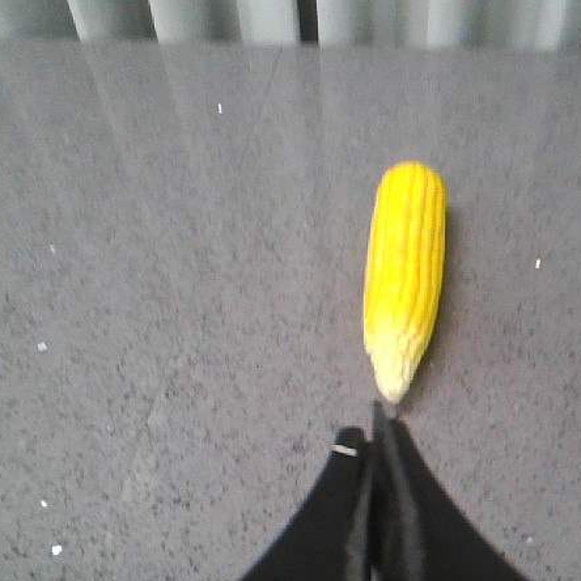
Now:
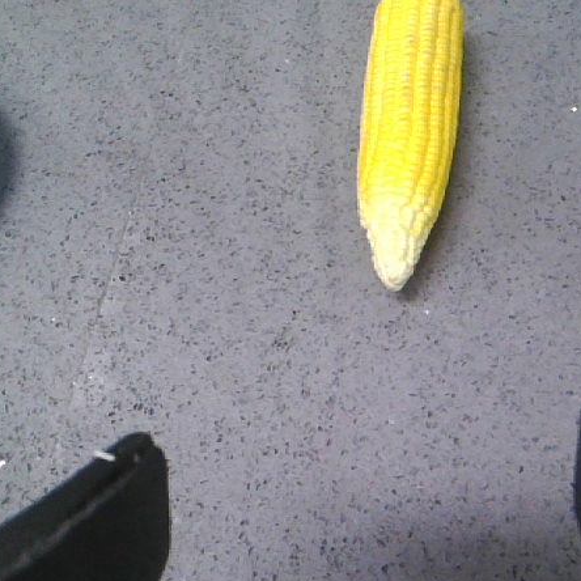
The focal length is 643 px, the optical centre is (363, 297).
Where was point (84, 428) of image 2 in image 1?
[131, 519]
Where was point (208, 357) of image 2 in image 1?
[237, 460]
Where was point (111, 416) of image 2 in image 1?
[154, 509]
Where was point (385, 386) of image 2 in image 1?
hidden
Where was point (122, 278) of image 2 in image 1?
[167, 394]
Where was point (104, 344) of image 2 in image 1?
[149, 449]
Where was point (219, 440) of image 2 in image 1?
[245, 529]
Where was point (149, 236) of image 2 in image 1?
[191, 361]
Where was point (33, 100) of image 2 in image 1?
[99, 254]
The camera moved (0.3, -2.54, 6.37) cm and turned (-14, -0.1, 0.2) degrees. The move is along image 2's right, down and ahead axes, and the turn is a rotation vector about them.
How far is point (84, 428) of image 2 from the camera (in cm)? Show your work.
Same point in image 1: (131, 519)
Lens distortion: small
Corrected for the turn = (131, 519) rotated by (14, 0.1, -0.2) degrees = (145, 354)
Parallax in y = 354 − 428 = -74 px
Pixels from centre = 354 − 297 = 57 px
Depth = (focal length × move down − pixels from centre × move ahead) / parallax = (643 × (-2.54) − 57 × 6.37) / (-74) = (-1633.22 − 363.09) / (-74) = -1996.31 / (-74) = 27.0 cm
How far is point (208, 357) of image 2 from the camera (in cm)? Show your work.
Same point in image 1: (237, 460)
Lens distortion: small
Corrected for the turn = (237, 460) rotated by (14, 0.1, -0.2) degrees = (242, 300)
Parallax in y = 300 − 357 = -57 px
Pixels from centre = 300 − 297 = 3 px
Depth = (focal length × move down − pixels from centre × move ahead) / parallax = (643 × (-2.54) − 3 × 6.37) / (-57) = (-1633.22 − 19.11) / (-57) = -1652.33 / (-57) = 29.0 cm
